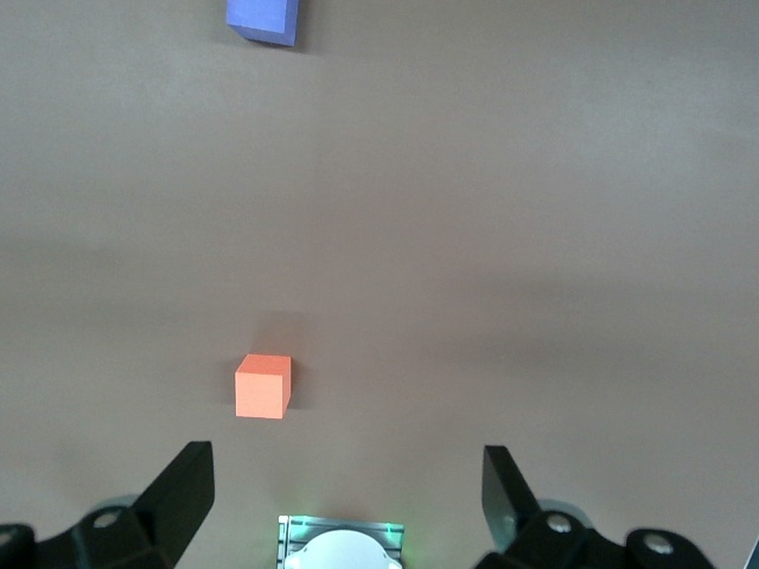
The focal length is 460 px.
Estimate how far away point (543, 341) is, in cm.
63.6
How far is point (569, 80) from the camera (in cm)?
54.1
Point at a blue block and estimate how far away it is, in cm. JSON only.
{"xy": [265, 20], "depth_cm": 46.7}
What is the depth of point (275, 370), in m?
0.596
